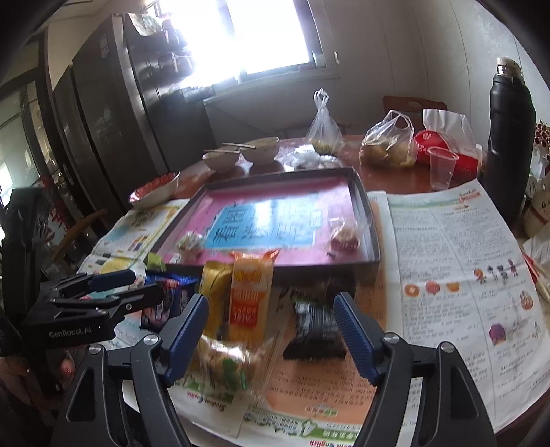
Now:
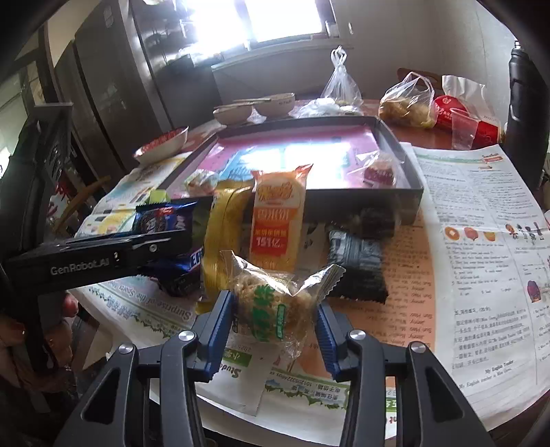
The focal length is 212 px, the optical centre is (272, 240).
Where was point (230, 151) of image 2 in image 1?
[217, 206]
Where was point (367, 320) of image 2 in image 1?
[323, 373]
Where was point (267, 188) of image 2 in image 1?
[241, 273]
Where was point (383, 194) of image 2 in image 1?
[343, 267]
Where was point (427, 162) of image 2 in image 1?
[400, 211]
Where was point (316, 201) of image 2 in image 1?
[285, 273]
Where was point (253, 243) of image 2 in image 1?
[231, 317]
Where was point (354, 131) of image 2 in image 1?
[331, 184]
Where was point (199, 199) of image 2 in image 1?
[190, 269]
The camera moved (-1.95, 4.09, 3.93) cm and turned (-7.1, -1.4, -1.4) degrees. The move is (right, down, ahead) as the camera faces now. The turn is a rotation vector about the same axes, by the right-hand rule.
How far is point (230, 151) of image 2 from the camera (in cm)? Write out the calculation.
Match in image 1: (217, 206)
Lens distortion: too large to triangulate
Depth ≈ 34.3 cm
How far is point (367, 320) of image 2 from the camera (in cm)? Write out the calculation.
Match in image 1: (323, 373)
Lens distortion: too large to triangulate
Depth ≈ 12.4 cm
